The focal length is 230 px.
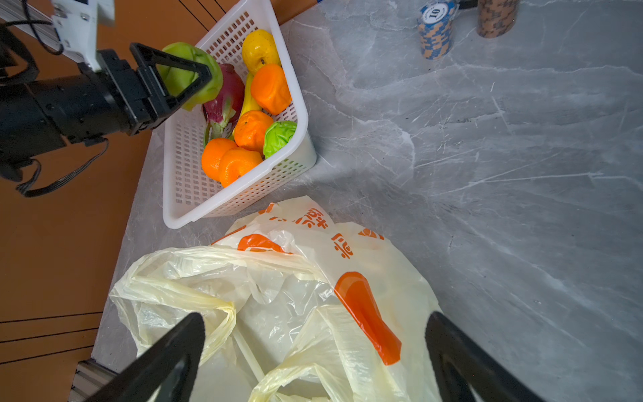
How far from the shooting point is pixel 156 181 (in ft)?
1.980

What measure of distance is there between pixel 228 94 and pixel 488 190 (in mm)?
424

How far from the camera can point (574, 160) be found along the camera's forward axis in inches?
8.37

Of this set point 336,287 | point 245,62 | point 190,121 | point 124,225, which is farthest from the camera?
point 124,225

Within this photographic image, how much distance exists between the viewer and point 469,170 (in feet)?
0.830

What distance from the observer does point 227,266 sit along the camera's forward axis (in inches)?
9.18

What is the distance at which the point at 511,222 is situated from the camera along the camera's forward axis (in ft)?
0.731

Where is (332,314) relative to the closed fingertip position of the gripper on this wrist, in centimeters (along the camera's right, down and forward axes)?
(1.9, 5.8, 12.4)

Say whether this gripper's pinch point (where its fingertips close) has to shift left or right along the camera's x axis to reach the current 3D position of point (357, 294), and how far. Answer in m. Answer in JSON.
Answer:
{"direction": "right", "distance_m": 0.033}

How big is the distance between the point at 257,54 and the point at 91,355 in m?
0.739

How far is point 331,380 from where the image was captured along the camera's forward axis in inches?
7.48

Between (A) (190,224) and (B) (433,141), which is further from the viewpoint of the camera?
(A) (190,224)

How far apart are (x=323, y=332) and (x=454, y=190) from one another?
0.201 meters

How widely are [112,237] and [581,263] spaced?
0.890m

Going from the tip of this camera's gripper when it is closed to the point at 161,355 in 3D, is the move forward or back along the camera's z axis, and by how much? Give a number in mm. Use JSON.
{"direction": "back", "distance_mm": 24}

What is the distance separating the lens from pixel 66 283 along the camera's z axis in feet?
1.763

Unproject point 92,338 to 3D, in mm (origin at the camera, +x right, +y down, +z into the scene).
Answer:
(-558, 341, 568)

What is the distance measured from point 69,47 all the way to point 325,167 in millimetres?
311

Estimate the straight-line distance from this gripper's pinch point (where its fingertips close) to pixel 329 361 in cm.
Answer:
13.9

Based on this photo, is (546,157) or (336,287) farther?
(546,157)

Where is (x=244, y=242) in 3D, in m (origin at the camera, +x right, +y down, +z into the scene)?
(-0.061, 0.039, 0.197)

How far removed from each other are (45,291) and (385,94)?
812mm

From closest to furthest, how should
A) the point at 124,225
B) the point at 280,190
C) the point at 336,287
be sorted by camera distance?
1. the point at 336,287
2. the point at 280,190
3. the point at 124,225

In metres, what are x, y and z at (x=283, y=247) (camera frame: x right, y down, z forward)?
(-0.025, 0.040, 0.186)

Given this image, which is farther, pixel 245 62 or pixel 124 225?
pixel 124 225

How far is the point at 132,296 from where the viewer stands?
0.219 metres

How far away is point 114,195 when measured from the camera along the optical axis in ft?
2.068
